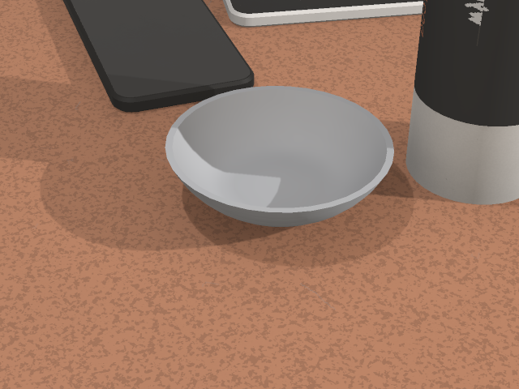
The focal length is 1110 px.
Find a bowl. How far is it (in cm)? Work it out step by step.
Position in the image: (279, 154)
Opposite edges: (166, 156), (392, 156)
Size in the image = 392 - 166 = 226 px
Physical size ≈ 9.4 cm
Distance from the camera = focal length × physical size / size in the image = 1110 × 9.4 / 226 = 46.2 cm
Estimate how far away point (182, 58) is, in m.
0.560
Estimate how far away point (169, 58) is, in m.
0.560
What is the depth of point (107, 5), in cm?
60.7
